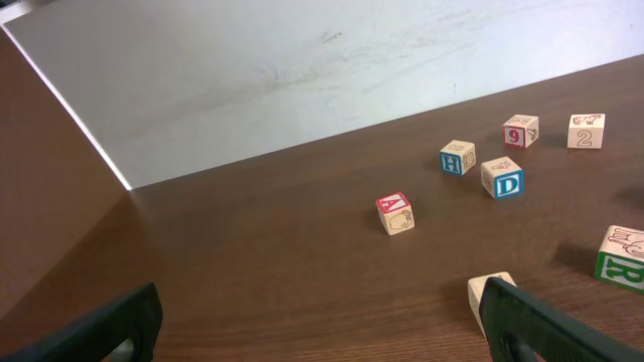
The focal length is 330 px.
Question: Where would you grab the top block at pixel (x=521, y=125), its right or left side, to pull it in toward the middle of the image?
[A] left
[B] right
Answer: [A] left

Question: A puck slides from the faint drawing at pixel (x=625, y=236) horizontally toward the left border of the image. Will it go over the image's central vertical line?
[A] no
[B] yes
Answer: [B] yes

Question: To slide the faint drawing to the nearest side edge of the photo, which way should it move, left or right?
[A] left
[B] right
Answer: [B] right

